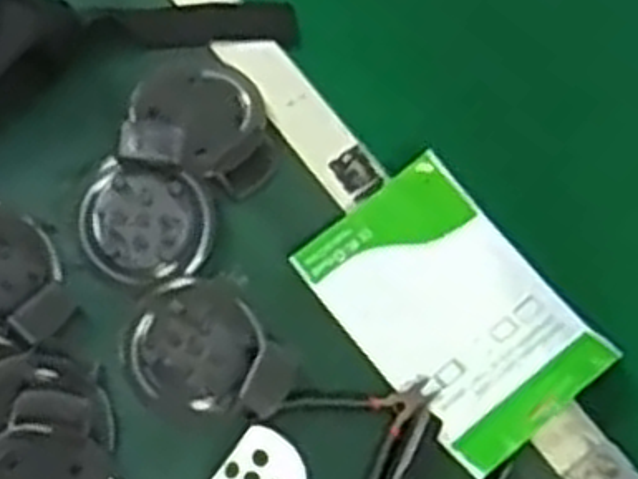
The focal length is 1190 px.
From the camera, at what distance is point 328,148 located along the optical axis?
793mm

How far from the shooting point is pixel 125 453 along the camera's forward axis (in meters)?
0.696

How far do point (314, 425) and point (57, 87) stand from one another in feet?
0.916

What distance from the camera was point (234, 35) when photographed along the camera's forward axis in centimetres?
81.8

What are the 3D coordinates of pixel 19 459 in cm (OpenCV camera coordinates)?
(-17.0, 12.5, 66.1)

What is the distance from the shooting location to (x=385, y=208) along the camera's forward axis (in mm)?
772

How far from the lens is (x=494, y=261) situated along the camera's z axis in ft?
2.525

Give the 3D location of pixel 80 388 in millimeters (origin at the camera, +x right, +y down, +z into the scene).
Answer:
(-137, 86, 672)

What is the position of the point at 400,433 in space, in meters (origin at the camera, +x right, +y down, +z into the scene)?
(0.047, 0.115, 0.720)

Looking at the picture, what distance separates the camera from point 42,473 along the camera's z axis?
0.661 meters

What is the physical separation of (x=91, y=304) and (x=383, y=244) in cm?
18.9

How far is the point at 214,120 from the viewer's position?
0.771 meters

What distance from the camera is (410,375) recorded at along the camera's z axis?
2.437ft

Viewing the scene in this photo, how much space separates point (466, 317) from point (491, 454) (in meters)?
0.087

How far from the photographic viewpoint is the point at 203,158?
765 millimetres

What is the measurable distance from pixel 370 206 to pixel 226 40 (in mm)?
158
